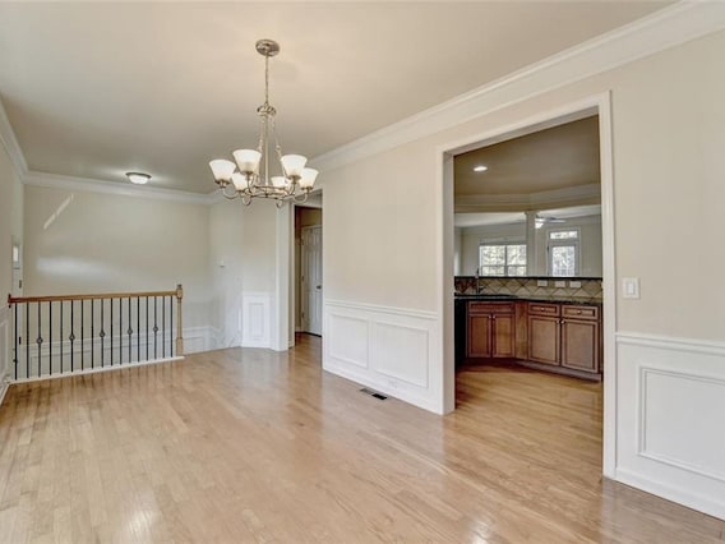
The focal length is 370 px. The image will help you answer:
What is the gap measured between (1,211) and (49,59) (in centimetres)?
208

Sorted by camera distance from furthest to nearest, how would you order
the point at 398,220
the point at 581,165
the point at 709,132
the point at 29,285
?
the point at 29,285 > the point at 581,165 > the point at 398,220 > the point at 709,132

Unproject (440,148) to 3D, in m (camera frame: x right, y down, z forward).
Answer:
(0.69, -1.09, 3.29)

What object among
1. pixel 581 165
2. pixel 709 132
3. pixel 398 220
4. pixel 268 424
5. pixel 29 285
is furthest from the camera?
pixel 29 285

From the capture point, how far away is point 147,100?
3.02 m

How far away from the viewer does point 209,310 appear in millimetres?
7286

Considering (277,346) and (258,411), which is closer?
(258,411)

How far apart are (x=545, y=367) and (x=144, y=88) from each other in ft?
17.2

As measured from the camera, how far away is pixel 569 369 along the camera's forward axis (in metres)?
4.62

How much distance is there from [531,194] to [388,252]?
332 cm

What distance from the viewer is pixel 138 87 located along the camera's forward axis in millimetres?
2802

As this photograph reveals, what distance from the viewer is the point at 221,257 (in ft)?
22.6

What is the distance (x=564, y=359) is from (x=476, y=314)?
1.19 metres

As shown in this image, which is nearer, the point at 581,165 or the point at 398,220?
the point at 398,220

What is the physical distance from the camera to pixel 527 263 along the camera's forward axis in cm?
582

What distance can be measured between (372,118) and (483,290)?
145 inches

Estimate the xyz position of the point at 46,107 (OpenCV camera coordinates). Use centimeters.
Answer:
(-276, -143, 318)

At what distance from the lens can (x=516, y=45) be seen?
7.64ft

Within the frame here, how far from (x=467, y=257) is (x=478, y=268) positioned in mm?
358

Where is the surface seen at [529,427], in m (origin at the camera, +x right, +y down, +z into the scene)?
(1.37, 1.27, 3.06)

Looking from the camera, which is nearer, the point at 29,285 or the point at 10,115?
the point at 10,115

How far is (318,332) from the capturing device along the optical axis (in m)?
7.24

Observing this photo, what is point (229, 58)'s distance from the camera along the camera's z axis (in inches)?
95.1
